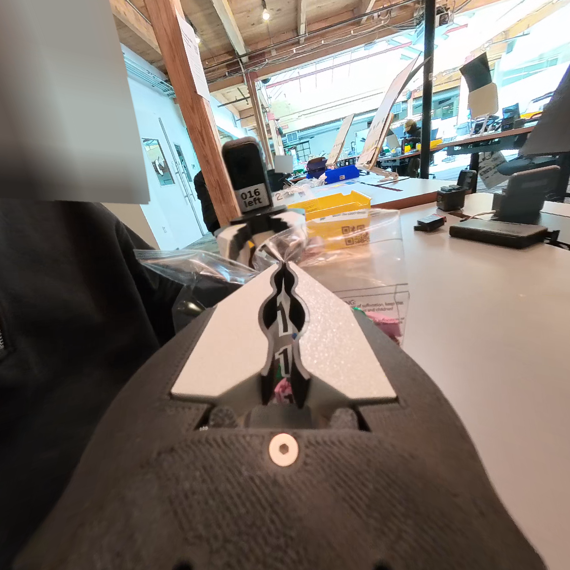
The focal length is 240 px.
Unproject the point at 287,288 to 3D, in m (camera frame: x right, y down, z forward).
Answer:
(0.001, 0.002, 0.127)

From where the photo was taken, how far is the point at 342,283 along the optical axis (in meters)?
0.153

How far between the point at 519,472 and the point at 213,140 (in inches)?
82.49

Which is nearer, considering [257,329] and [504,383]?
[257,329]

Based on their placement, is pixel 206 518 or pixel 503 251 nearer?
pixel 206 518

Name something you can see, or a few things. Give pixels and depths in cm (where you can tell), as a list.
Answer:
- yellow bin (333, 206)
- bag (354, 277): 15.4 cm
- counter (478, 308): 28.3 cm

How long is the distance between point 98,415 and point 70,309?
0.108 metres

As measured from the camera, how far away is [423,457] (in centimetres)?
5.2

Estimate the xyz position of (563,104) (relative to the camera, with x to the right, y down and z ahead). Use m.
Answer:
(0.327, -0.211, 0.281)

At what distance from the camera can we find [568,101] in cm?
27.7

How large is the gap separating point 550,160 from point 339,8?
203.37 inches

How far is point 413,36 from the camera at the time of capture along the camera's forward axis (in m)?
4.906

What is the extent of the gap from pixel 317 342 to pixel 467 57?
7.372 metres

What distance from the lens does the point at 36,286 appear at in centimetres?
22.3

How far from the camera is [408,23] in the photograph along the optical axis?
4.820 m

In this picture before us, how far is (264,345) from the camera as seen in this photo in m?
0.079

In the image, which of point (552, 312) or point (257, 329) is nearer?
point (257, 329)

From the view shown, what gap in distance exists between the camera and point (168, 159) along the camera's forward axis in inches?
186.15
